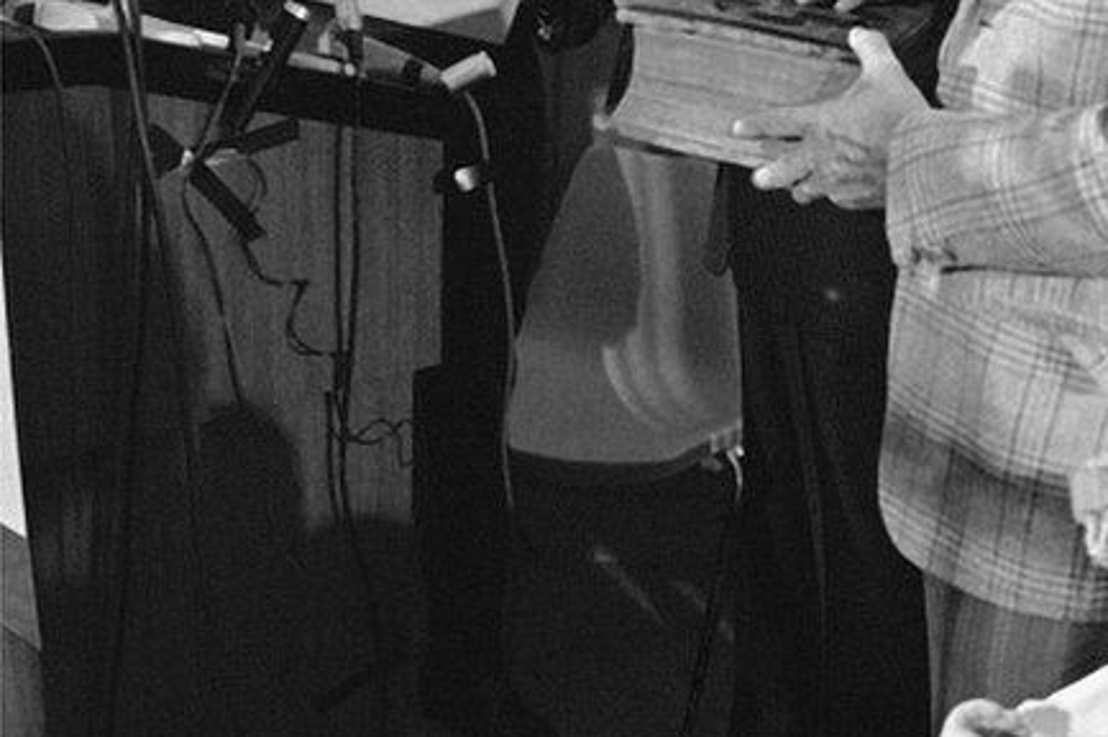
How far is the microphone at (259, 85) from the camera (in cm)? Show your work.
Edges: (301, 2), (209, 156)
Actual size across the line of sight ≈ 13.6 cm
Size in the image = √((301 - 209)² + (156 - 2)²) = 179 px
Focal length ≈ 2150 px
Depth = focal length × actual size / size in the image = 2150 × 13.6 / 179 = 163.4 cm
